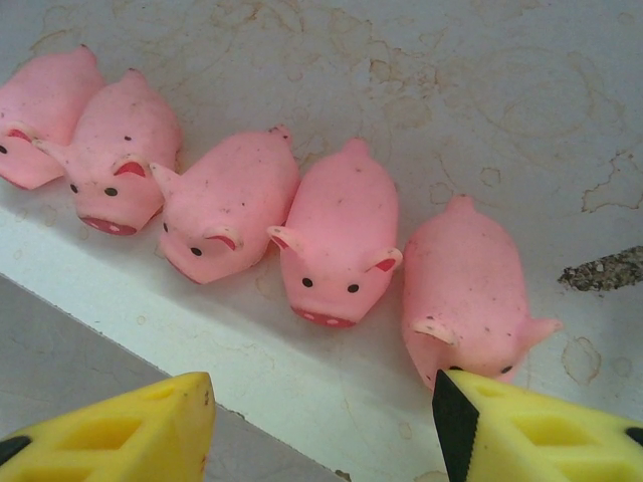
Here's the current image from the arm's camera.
### Estimate how far from the lens pixel <336, 60> is. Round it.
15 cm.

### So how far is the shelf at <482, 90> from pixel <547, 294>? Round it.
7 cm.

### What's the straight distance from pixel <346, 276> over to pixel <563, 66>? Round it.
12 cm.

